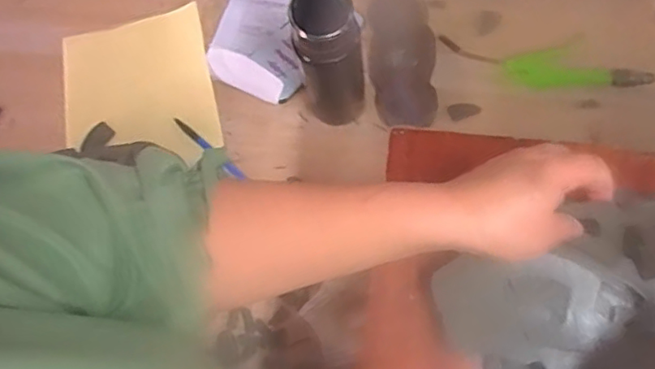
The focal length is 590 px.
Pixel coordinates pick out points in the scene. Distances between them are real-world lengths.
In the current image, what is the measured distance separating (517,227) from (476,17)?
520 millimetres

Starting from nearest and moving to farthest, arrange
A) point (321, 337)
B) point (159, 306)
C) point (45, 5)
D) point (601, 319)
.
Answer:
point (159, 306) → point (601, 319) → point (321, 337) → point (45, 5)

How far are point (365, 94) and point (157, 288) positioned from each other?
1.605 ft

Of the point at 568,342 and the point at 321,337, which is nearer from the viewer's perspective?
the point at 568,342

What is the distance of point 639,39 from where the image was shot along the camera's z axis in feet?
2.463

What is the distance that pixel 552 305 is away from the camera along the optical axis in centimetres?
40.8

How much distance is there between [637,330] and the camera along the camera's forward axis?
1.329ft

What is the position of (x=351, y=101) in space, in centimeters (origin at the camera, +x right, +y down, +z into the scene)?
(3.3, -11.0, 76.9)

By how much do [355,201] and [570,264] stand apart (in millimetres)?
173

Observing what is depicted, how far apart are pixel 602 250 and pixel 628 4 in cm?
51.2

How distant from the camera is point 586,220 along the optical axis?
40.5cm

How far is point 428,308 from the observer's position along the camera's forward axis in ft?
1.444

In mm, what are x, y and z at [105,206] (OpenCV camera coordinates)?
(-119, 12, 327)

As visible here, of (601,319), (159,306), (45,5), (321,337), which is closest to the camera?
(159,306)

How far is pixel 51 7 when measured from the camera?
874 millimetres

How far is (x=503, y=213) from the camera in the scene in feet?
1.140

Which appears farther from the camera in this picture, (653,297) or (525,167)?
(653,297)

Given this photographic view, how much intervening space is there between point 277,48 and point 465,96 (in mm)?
264

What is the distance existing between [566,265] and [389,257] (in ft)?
0.457

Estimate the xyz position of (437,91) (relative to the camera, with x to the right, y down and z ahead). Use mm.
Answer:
(146, -124, 766)

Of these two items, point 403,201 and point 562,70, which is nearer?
point 403,201

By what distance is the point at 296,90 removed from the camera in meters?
0.785

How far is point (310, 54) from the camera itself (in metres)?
0.614
